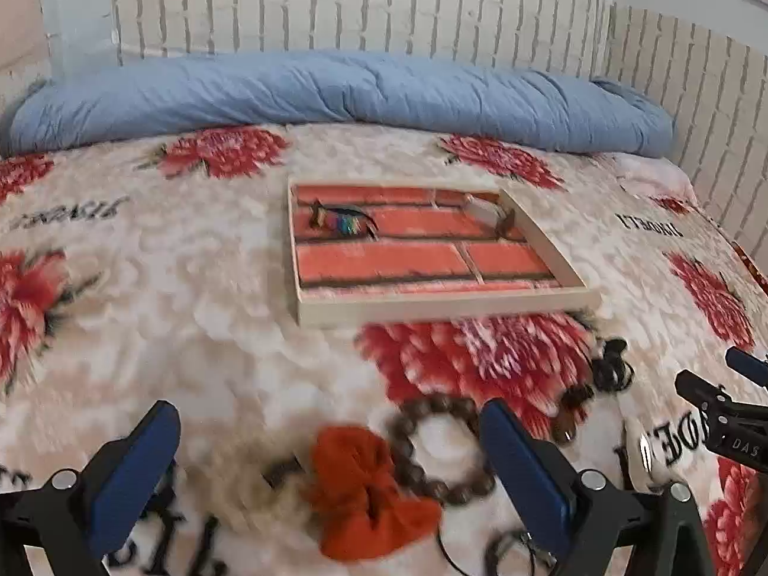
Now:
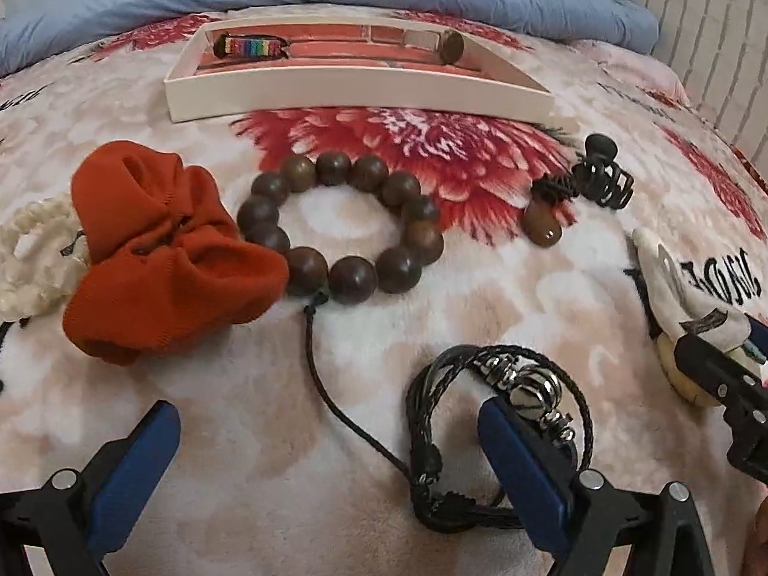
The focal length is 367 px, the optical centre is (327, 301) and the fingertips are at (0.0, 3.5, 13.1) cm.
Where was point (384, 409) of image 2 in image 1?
[475, 562]
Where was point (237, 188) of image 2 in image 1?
[376, 418]
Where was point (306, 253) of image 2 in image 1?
[437, 485]
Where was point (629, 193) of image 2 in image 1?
[629, 381]
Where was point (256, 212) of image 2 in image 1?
[402, 451]
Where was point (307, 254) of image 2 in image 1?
[438, 485]
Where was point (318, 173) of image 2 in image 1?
[431, 408]
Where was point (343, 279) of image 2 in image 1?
[456, 497]
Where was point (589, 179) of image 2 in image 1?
[602, 372]
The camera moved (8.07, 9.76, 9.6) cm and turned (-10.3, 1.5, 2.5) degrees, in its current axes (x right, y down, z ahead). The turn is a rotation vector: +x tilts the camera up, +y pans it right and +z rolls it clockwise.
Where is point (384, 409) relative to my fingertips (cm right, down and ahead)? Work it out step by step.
In image 1: (475, 562)
Lens distortion: too large to triangulate
Depth by eye ~ 11.8 cm
Right of the camera = (x - centre x) * depth / focal length = (384 - 327) * 11.8 / 367 = 1.8 cm
Down from the camera = (y - centre y) * depth / focal length = (409 - 301) * 11.8 / 367 = 3.5 cm
Offset = (right, down, depth) - fingertips = (1.8, 3.5, 11.8) - (0.0, 3.5, 13.1) = (1.8, 0.0, -1.3) cm
Would closing now pinch that exact spot? yes
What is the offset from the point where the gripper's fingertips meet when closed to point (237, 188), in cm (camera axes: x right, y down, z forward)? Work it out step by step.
In image 1: (376, 418)
Lens distortion: too large to triangulate
Depth by eye ~ 18.5 cm
Right of the camera ~ -4.8 cm
Down from the camera ~ -6.0 cm
Offset = (right, down, depth) - fingertips = (-4.8, -6.0, 18.5) - (0.0, 3.5, 13.1) = (-4.8, -9.5, 5.4) cm
Would closing now pinch that exact spot? no
